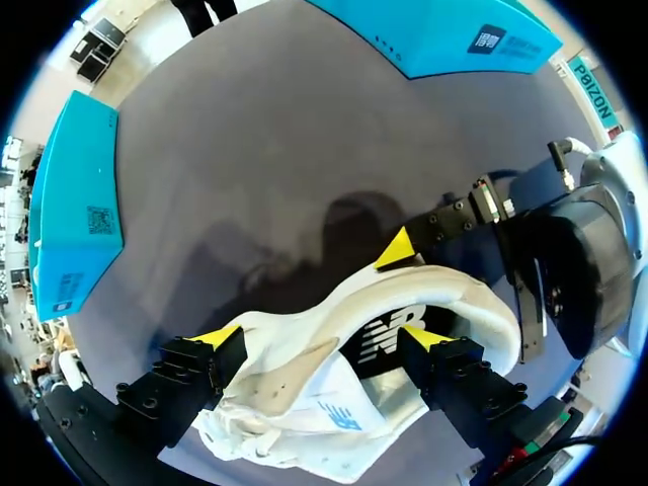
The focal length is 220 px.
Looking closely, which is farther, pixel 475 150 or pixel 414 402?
pixel 475 150

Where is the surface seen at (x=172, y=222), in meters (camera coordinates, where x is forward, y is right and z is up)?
(0.191, -0.163, 0.028)

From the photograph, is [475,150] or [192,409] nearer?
[192,409]

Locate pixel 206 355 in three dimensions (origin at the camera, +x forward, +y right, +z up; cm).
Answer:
(6.3, -4.2, -3.9)

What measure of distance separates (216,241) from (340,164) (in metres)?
0.14

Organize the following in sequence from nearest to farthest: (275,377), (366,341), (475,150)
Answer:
1. (275,377)
2. (366,341)
3. (475,150)

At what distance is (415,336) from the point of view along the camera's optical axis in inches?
3.45

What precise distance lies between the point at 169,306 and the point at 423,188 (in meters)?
0.29

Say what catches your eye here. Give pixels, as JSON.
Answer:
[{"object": "small dark code square", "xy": [96, 217]}, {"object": "teal cardboard shoebox", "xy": [76, 192]}, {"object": "white-and-grey mesh sneaker", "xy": [303, 395]}]

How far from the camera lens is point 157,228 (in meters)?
0.19

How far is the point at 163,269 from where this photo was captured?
19.3cm

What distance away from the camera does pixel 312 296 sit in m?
0.18

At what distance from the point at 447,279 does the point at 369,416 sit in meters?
0.08

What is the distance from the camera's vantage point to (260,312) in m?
0.18

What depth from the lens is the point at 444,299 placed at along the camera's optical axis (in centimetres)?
8.6

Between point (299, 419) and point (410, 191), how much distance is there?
18.8 cm

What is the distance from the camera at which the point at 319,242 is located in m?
0.18

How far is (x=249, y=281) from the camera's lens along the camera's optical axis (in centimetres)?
18.5
